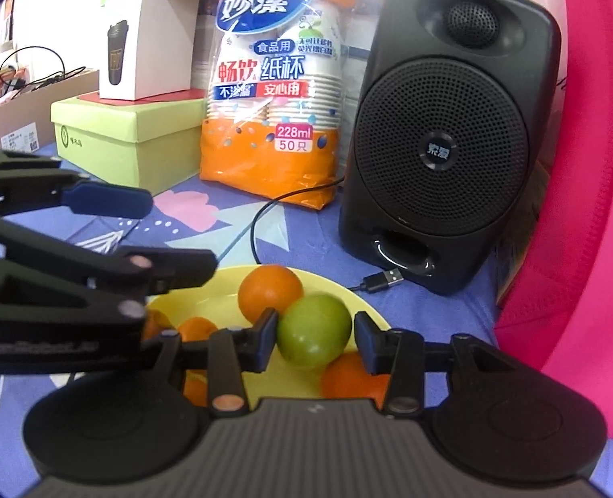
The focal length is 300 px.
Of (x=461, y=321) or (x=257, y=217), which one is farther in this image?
(x=257, y=217)

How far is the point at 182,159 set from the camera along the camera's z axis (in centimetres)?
29.9

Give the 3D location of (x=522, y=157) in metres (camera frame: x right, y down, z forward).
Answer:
(0.130, -0.055, 0.140)

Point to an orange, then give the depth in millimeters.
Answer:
(270, 292), 169 millimeters

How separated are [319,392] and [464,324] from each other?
0.406ft

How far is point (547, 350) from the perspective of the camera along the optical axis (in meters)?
0.110

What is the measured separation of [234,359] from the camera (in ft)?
0.252

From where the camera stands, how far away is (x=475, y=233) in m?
0.179

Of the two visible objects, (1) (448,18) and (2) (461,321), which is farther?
(2) (461,321)

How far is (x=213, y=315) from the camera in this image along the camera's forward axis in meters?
0.189

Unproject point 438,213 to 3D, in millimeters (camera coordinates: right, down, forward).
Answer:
(88, -24, 186)

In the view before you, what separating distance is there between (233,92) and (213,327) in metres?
0.215

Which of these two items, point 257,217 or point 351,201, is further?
point 257,217

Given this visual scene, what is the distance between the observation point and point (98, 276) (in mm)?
72

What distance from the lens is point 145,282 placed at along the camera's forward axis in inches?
3.41

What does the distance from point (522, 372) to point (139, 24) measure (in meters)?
0.409

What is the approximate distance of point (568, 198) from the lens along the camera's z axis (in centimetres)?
12.3

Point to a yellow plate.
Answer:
(232, 280)

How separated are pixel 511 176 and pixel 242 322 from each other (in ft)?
0.644
